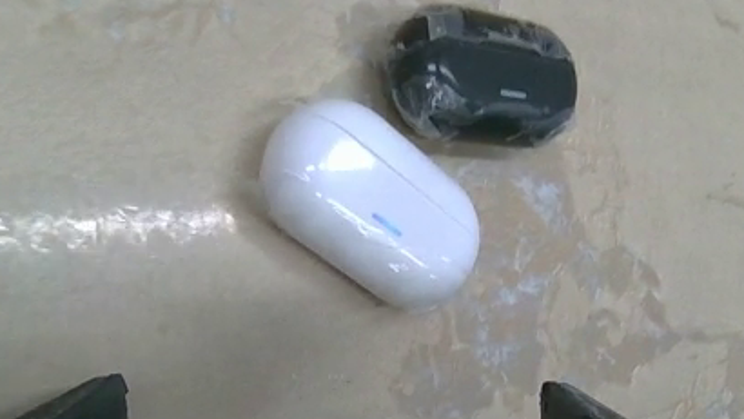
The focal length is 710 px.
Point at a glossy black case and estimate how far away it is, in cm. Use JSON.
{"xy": [479, 77], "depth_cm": 19.8}
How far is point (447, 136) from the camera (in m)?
0.20
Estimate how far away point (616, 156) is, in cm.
26.3
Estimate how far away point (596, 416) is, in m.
0.12
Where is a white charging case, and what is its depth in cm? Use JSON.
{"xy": [347, 185], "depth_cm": 17.5}
